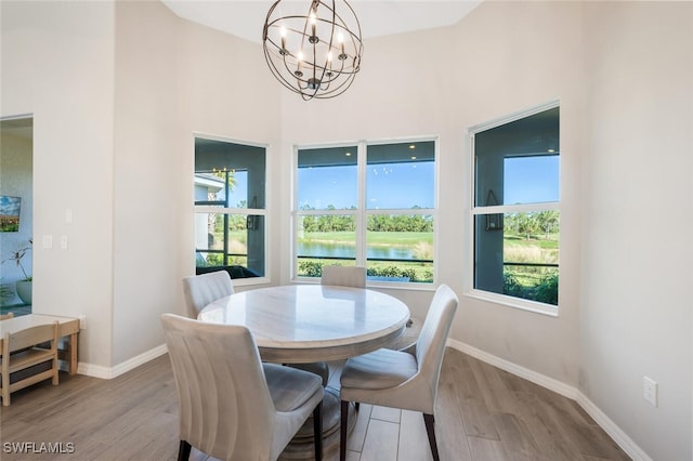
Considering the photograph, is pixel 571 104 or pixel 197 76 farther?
pixel 197 76

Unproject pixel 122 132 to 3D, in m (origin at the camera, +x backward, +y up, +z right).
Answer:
(-2.54, 0.84, -1.93)

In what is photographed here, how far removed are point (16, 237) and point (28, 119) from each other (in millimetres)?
1546

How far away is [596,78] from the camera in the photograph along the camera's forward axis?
6.78 ft

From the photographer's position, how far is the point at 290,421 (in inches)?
48.6

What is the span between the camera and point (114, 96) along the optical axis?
97.0 inches

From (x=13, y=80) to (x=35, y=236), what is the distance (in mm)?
1427

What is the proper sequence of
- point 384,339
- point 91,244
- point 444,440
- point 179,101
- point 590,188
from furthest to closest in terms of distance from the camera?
point 179,101 > point 91,244 > point 590,188 > point 444,440 > point 384,339

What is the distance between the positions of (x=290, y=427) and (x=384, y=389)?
1.63ft

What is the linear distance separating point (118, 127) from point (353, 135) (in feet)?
7.48

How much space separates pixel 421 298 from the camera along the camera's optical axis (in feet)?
11.0

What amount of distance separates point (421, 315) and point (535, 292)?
1.17m

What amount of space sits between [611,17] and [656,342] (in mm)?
2018

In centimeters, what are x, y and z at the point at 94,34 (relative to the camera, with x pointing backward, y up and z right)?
(-249, 166, -212)

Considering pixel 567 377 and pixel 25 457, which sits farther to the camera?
pixel 567 377

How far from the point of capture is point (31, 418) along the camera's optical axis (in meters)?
1.90

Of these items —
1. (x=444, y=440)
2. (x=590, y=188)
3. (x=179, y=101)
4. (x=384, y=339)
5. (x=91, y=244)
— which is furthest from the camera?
(x=179, y=101)

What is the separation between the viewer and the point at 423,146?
3.46 metres

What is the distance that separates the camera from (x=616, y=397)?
5.94ft

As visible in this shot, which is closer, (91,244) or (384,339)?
(384,339)

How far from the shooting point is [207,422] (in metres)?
1.17

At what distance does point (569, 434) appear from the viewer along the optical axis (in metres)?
1.82

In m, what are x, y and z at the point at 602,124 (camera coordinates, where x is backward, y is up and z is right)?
(-2.00, 0.72, 1.74)
